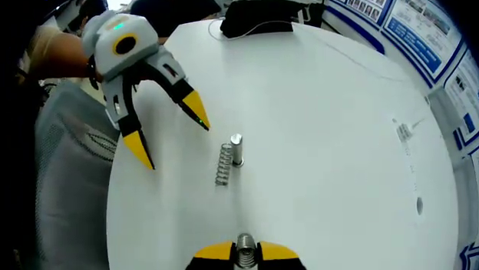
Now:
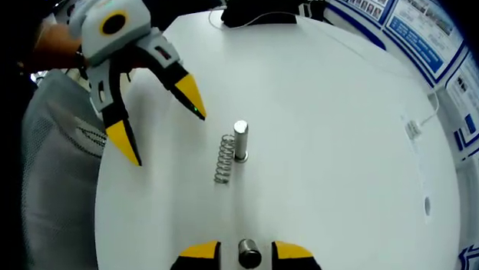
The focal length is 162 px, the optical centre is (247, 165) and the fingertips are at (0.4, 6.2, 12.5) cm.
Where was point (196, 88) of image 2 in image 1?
[200, 103]
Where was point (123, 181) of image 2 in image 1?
[136, 184]
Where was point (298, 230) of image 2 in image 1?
[288, 230]
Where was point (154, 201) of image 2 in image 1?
[164, 201]
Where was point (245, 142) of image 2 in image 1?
[240, 151]
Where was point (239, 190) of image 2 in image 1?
[236, 191]
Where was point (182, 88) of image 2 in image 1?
[188, 103]
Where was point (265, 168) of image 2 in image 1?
[259, 172]
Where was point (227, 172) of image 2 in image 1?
[226, 176]
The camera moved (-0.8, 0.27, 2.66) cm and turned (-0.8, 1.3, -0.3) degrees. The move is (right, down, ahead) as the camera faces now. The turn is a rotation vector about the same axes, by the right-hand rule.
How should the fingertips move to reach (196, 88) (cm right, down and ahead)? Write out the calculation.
Same point in image 1: (200, 103)
Lens distortion: too large to triangulate
Depth by eye ≈ 14.3 cm
Right of the camera ≈ -5.1 cm
Down from the camera ≈ -7.7 cm
From the fingertips = (right, down, depth) − fingertips = (-5.1, -7.7, 14.3) − (0.4, 6.2, 12.5) = (-5.5, -13.9, 1.8) cm
Would the fingertips close on that exact spot? no
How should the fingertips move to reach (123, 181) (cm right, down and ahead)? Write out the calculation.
Same point in image 1: (136, 184)
Lens distortion: too large to triangulate
Depth by eye ≈ 16.0 cm
Right of the camera ≈ -15.5 cm
Down from the camera ≈ 1.9 cm
From the fingertips = (right, down, depth) − fingertips = (-15.5, 1.9, 16.0) − (0.4, 6.2, 12.5) = (-15.9, -4.3, 3.5) cm
Would the fingertips close on that exact spot? no
